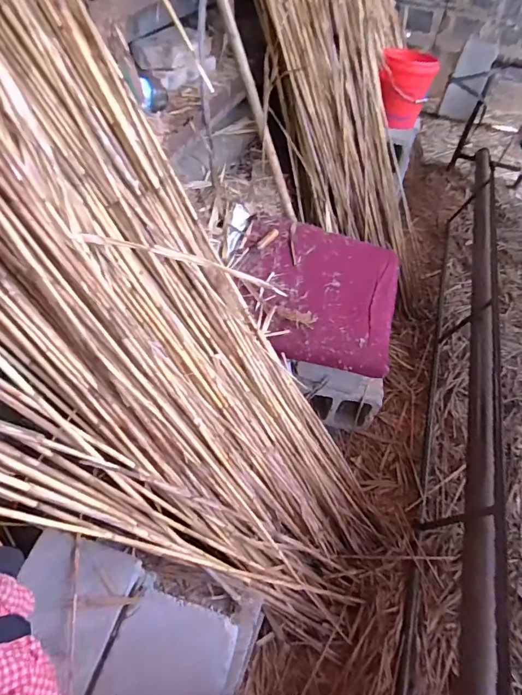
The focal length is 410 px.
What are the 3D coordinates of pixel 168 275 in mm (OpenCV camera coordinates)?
(-165, -129, 731)

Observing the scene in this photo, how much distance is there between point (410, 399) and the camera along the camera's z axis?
177.8 centimetres

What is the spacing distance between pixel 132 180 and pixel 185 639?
0.76 metres

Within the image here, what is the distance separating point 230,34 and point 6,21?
797mm

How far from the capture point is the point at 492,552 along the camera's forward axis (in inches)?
44.18

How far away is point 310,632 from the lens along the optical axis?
116.4cm

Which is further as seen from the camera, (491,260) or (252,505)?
(491,260)

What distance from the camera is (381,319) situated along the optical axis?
113.0 cm

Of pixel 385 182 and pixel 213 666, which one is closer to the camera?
pixel 213 666

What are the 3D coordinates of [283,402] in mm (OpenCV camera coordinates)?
(54, 135, 1000)

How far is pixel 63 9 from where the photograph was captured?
22.62 inches

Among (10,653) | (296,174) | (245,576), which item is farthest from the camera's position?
(296,174)

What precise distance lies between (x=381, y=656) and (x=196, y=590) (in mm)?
695

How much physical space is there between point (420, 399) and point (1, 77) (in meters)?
1.74

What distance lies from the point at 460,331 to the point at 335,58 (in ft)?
4.33

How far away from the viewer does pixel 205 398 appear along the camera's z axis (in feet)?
2.63

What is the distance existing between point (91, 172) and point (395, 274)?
963 mm

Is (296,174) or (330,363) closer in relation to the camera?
(330,363)

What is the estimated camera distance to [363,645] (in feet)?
3.92

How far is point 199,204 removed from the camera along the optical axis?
1.34 metres

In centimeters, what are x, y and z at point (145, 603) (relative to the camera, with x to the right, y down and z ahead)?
(-19.7, 43.7, 69.4)

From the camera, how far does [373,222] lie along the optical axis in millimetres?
1822

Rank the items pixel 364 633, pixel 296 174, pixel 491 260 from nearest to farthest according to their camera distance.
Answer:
pixel 364 633 → pixel 296 174 → pixel 491 260
